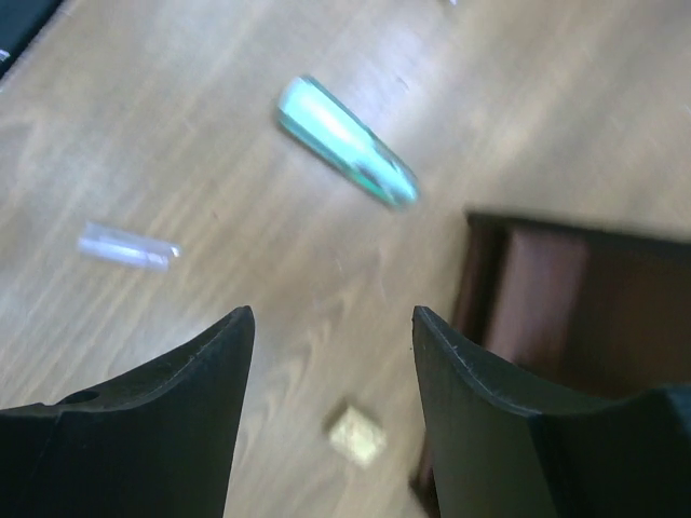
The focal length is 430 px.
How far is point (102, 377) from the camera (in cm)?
21.2
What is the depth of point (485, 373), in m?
0.087
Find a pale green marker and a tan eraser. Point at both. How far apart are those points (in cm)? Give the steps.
Pale green marker: pixel (346, 140), depth ≈ 21.1 cm
Tan eraser: pixel (357, 436), depth ≈ 24.3 cm
Difference in the image plane ≈ 16.1 cm
Depth difference = 24.3 - 21.1 = 3.2 cm
Distance = √(difference in the image plane² + depth difference²) = √(16.1² + 3.2²) = 16.4 cm
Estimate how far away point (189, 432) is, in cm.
8.9
